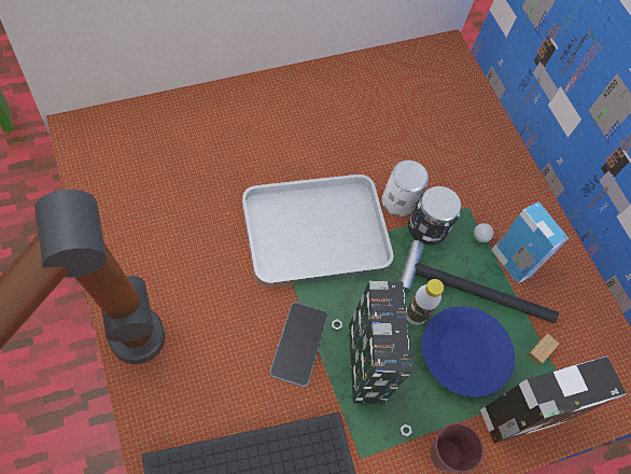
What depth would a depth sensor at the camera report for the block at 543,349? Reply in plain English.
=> Roughly 1.28 metres.
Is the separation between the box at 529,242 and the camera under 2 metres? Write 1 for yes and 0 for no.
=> 1
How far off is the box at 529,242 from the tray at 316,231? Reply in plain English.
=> Approximately 0.42 metres.
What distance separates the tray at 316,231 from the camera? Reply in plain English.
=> It's about 1.36 metres away.
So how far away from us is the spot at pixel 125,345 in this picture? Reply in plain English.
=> The spot at pixel 125,345 sits about 1.17 metres away.
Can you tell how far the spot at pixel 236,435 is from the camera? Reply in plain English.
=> 1.14 metres from the camera.
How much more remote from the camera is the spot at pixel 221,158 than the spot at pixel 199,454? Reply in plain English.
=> by 0.31 metres
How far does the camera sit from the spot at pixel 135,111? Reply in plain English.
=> The depth is 1.45 metres.
